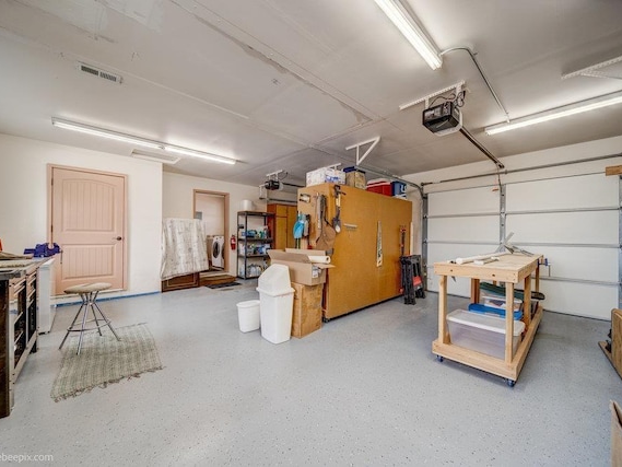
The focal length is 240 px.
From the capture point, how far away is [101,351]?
2679mm

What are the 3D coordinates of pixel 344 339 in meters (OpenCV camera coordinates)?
(0.43, 1.34, 3.09)

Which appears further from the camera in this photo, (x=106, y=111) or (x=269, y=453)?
(x=106, y=111)

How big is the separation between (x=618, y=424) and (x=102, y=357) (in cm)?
383

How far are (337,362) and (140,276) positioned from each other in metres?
4.74

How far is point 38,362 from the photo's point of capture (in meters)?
2.43

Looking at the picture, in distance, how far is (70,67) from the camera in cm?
234

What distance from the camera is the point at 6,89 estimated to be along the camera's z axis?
266 centimetres

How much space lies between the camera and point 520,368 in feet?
7.48

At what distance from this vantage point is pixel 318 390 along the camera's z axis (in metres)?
2.04

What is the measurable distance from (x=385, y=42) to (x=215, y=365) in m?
3.31

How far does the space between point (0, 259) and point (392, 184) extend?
19.3 ft

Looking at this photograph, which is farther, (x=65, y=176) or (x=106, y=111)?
(x=65, y=176)

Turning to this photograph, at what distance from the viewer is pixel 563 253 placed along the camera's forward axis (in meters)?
4.31

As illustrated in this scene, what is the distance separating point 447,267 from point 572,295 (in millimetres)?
3763

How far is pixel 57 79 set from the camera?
98.5 inches

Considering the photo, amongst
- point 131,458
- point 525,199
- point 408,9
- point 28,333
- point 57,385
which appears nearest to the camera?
point 131,458

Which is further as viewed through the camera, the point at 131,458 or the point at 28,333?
the point at 28,333

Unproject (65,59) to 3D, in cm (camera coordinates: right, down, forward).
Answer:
(-225, -159, 224)

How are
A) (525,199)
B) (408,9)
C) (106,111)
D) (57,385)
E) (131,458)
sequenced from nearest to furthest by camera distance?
(131,458) → (408,9) → (57,385) → (106,111) → (525,199)

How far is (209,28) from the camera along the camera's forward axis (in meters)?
1.90

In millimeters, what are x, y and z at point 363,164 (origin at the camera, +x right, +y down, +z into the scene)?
(1109, -1457, 5162)

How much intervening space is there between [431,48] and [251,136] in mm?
2746
